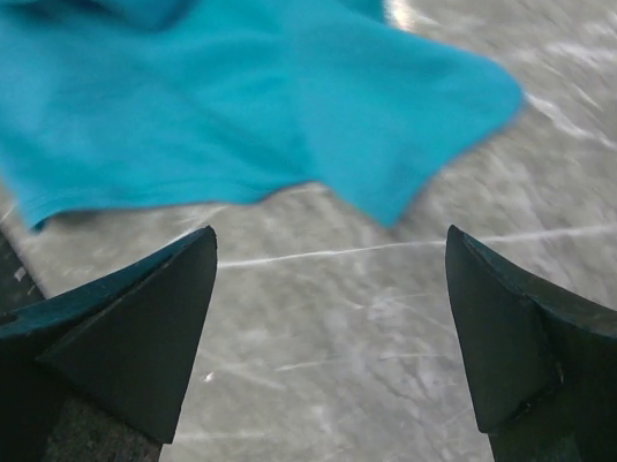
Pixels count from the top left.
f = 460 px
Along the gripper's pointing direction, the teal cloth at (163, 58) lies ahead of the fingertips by 14.0 centimetres.
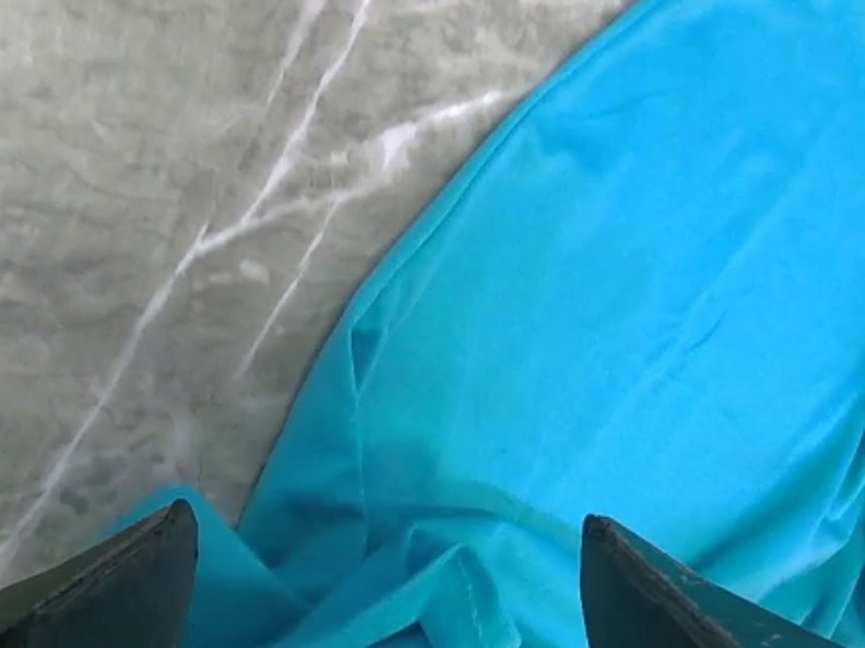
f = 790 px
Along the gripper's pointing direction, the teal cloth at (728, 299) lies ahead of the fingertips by 17.0 centimetres.
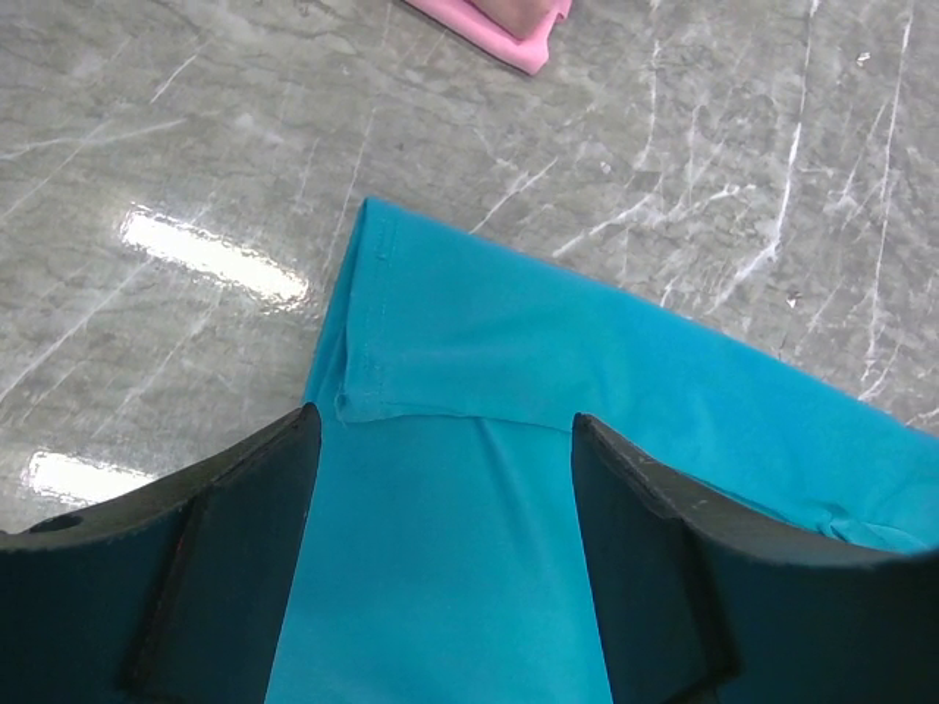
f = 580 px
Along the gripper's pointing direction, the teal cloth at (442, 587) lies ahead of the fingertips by 2.0 centimetres.
